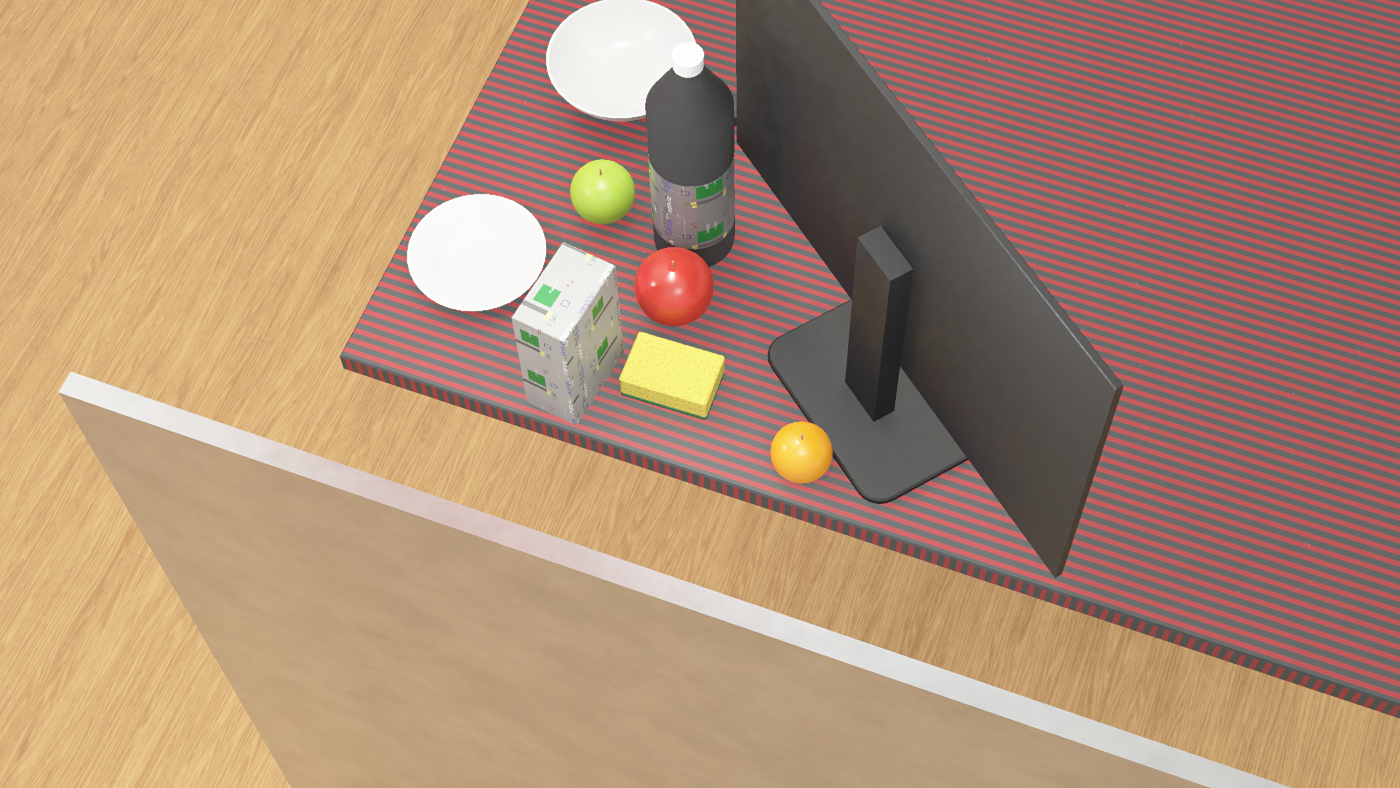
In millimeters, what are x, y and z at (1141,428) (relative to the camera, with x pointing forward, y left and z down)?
(2127, -452, 35)

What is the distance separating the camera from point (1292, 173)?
7.471ft

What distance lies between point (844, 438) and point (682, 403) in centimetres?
16.9

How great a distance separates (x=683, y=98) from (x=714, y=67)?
0.37m

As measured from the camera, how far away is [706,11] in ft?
7.88

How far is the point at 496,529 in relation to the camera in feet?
5.20

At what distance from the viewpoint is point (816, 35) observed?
184.6 cm

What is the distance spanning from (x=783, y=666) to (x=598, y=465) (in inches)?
61.12

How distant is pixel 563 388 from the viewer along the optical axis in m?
2.08

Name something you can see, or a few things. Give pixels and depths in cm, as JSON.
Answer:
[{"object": "box", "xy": [569, 333], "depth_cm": 199.6}, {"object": "bottle", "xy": [692, 157], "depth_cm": 205.1}]

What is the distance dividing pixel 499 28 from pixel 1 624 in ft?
4.18

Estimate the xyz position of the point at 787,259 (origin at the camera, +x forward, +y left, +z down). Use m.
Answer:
(2.234, -0.094, -0.145)

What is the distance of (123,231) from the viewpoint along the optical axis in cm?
333.4

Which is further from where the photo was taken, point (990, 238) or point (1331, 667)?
point (1331, 667)

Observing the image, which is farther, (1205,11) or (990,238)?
(1205,11)

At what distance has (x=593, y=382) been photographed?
212.8 cm

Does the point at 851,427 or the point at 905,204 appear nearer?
the point at 905,204

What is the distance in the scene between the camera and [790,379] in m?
2.15
